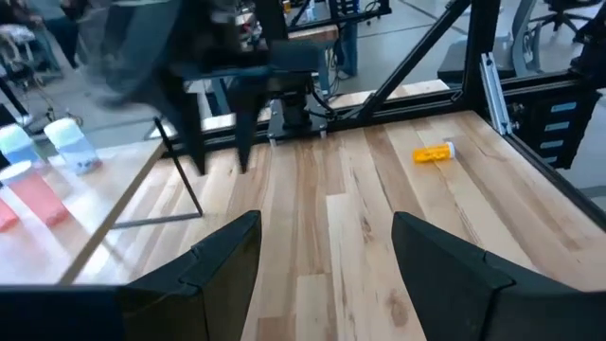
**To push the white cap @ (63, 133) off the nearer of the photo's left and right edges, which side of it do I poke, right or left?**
right

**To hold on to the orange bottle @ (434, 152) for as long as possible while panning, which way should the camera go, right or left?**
right

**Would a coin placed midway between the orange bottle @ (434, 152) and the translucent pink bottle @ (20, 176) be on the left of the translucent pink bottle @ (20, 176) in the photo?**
no

